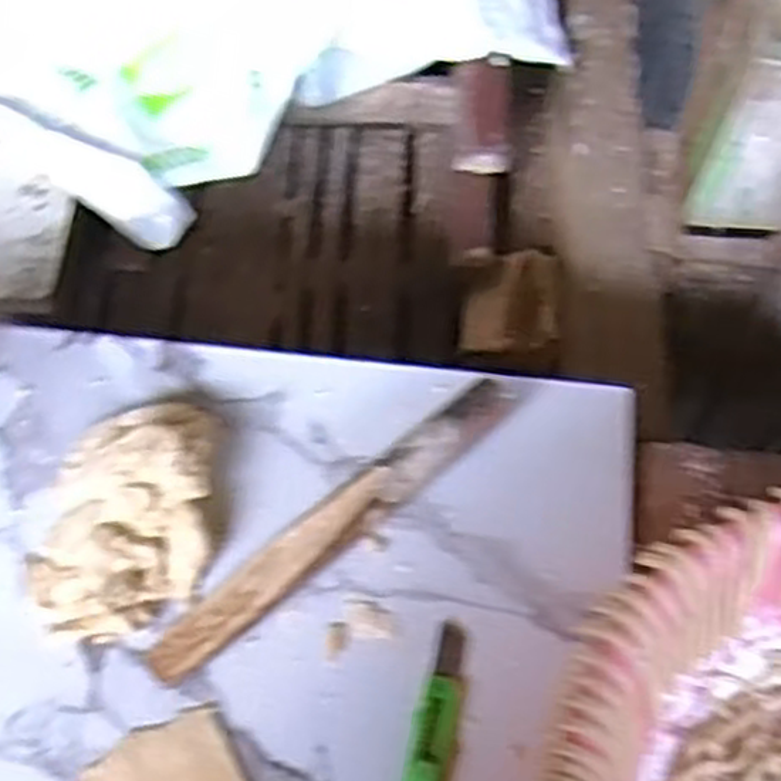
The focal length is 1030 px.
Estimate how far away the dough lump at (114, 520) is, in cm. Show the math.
Edge pixels: (179, 396), (98, 644)
Real size ≈ 17.9 cm
Size in pixels = √((179 − 98)² + (644 − 396)²) = 261 px
Distance = focal length × real size ÷ size in pixels = 1030 × 17.9 ÷ 261 = 70.6 cm
